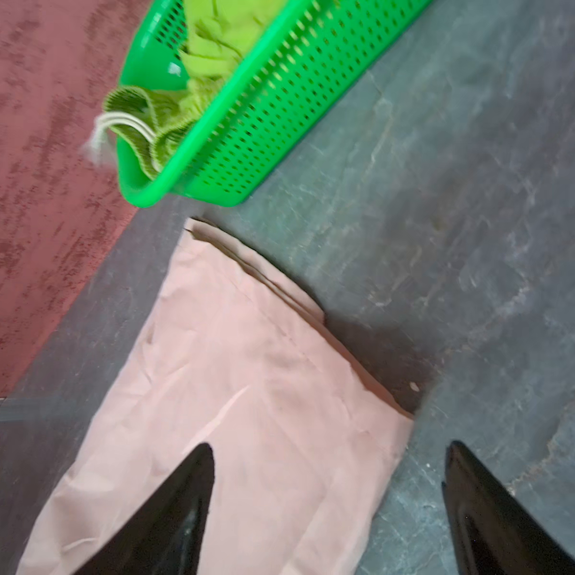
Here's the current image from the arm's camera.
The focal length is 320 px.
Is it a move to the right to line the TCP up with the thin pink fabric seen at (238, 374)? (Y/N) N
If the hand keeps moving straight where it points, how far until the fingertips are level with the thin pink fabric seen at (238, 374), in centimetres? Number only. 14.5
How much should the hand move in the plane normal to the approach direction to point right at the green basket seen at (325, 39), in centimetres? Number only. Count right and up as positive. (0.4, 12.7)
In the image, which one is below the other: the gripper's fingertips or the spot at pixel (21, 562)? the spot at pixel (21, 562)
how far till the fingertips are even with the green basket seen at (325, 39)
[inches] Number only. 8.6
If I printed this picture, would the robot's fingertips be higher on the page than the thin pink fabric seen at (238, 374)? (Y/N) N
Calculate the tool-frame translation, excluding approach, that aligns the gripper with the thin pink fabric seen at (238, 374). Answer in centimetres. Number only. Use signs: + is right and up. (-6.8, -9.9)
